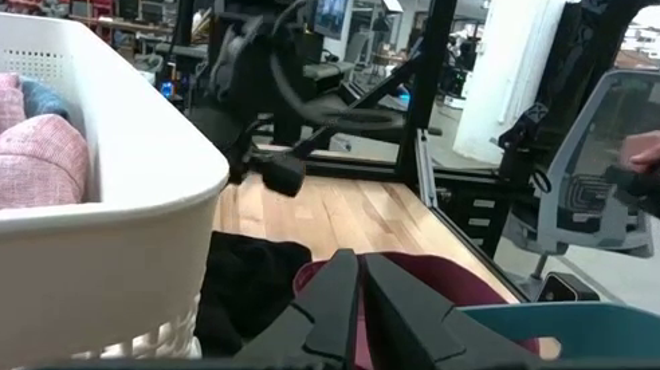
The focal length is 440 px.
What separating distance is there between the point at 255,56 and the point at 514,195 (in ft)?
3.509

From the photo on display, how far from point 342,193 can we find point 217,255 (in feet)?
1.803

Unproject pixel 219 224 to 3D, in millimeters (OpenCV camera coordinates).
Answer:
(-161, 58, 627)

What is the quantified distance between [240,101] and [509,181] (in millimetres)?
1046

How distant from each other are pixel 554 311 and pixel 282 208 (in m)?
0.529

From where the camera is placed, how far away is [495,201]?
1.221 m

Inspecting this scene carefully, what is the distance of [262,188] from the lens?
2.731 ft

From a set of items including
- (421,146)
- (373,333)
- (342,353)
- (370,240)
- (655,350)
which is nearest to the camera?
(342,353)

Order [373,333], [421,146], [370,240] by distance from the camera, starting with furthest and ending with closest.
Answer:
[421,146]
[370,240]
[373,333]

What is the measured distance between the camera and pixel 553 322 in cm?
26.9

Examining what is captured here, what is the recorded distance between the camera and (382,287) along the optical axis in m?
0.085

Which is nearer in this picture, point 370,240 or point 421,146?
point 370,240

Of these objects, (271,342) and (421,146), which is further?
(421,146)

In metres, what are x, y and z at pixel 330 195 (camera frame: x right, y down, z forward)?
(0.001, 0.021, 0.879)

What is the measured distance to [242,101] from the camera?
363 mm

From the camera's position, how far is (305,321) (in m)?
0.069

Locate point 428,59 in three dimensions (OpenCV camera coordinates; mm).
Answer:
(225, -286, 1004)

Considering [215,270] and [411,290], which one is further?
[215,270]

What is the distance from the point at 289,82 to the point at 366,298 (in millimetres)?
289

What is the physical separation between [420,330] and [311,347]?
18 millimetres

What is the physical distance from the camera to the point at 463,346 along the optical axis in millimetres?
62

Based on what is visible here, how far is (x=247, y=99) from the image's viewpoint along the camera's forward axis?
0.362 m

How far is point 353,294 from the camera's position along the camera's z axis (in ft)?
0.270
